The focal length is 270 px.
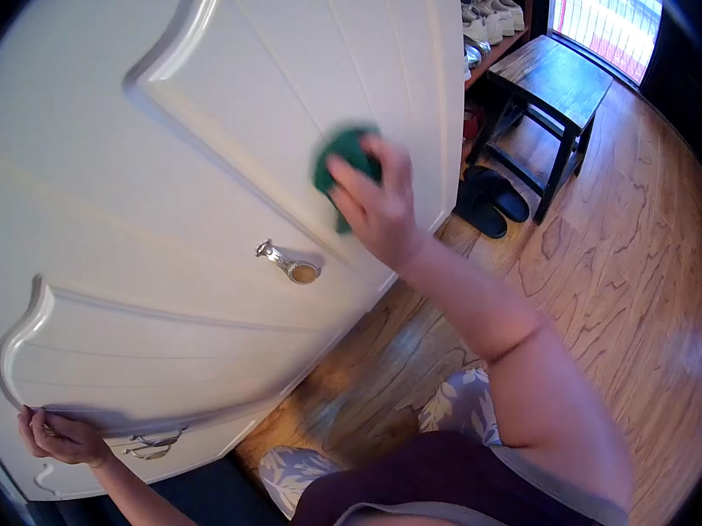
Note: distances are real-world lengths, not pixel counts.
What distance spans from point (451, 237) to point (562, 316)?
17.61 inches

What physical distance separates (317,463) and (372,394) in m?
0.310

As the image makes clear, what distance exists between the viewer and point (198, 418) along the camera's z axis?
36.5 cm

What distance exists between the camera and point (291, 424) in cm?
77.0

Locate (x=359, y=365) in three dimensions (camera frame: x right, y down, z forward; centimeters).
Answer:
(2.8, 31.3, 78.5)

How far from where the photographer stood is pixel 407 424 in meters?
0.675

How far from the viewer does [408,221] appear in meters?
0.255

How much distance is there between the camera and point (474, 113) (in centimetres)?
70.6

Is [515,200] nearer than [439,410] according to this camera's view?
No

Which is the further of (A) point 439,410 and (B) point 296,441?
(B) point 296,441

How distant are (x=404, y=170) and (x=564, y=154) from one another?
56.4 centimetres

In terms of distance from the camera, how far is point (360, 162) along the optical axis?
226 mm

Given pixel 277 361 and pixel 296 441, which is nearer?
pixel 277 361

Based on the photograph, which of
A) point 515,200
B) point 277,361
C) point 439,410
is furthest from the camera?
point 515,200

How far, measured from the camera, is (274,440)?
75.6 cm

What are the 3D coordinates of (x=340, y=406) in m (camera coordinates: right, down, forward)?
(-0.031, 0.447, 0.755)

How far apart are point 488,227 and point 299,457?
811mm

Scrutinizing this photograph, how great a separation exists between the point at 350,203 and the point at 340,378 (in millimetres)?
682

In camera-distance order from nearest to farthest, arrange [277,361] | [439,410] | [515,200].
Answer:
1. [439,410]
2. [277,361]
3. [515,200]

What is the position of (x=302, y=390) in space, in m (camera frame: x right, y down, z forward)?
(-0.159, 0.417, 0.805)

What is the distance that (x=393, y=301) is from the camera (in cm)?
80.6

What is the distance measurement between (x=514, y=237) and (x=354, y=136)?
73.1 centimetres

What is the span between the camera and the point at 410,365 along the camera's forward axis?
0.744m
